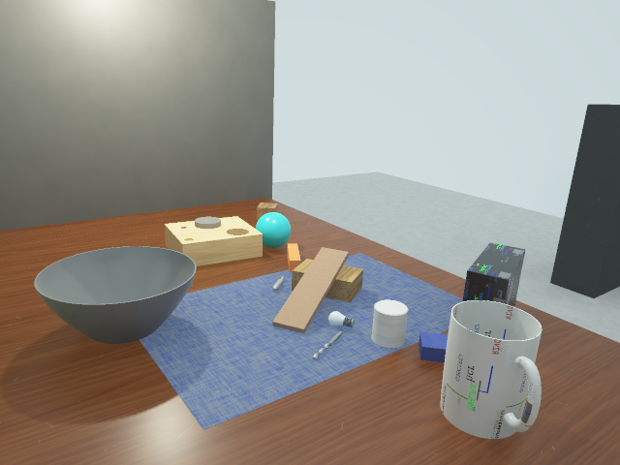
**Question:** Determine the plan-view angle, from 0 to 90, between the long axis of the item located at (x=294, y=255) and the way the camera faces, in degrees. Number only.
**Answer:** 6

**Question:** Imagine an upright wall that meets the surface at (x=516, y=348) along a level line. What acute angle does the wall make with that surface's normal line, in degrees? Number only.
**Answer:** 90

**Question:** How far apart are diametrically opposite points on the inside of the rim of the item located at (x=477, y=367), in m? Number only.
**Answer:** 0.077

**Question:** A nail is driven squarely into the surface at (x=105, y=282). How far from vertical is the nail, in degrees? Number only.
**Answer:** 55

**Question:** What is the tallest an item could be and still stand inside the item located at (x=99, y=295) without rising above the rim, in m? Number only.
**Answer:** 0.070

